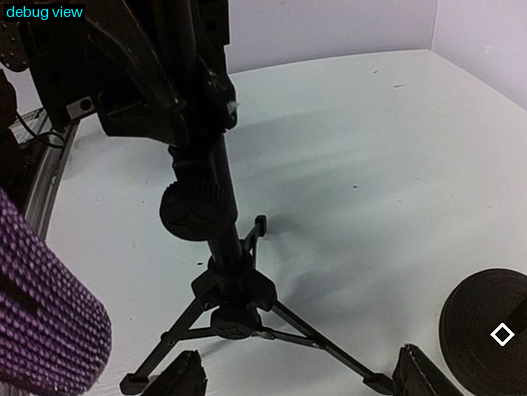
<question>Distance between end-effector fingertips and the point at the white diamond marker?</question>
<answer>~7.0 inches</answer>
